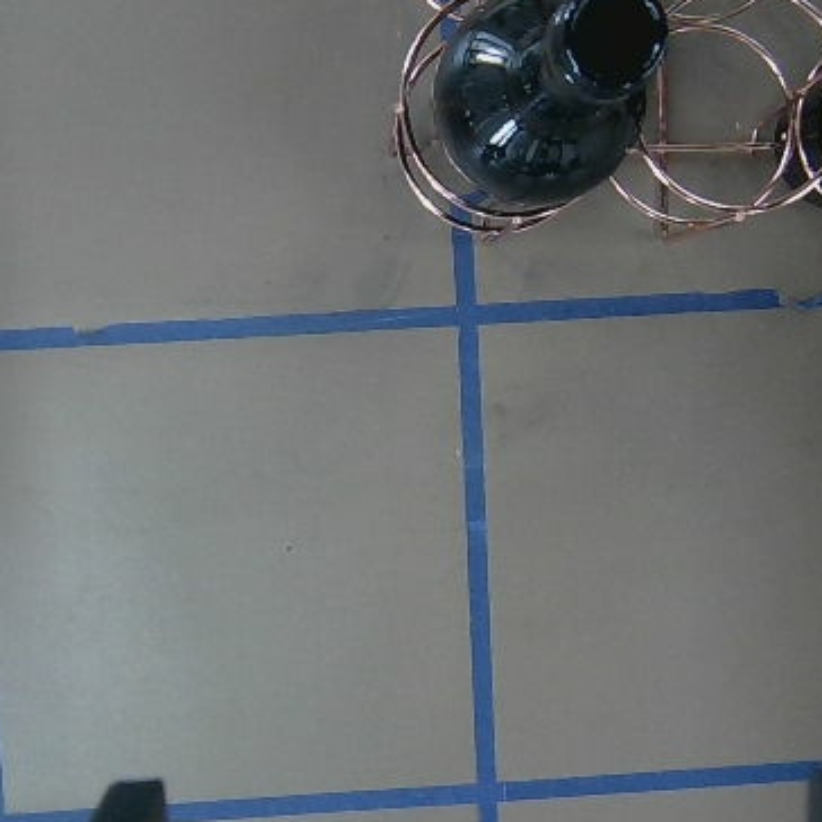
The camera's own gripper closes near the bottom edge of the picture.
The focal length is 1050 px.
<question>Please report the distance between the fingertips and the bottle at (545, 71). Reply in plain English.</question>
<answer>The bottle at (545, 71) is located 19.2 cm from the end effector's fingertips.</answer>
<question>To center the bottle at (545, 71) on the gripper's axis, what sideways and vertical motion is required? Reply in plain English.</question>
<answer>The in-plane displacement from the gripper axis to the bottle at (545, 71) amounts to 2.6 cm to the right and 13.4 cm up.</answer>
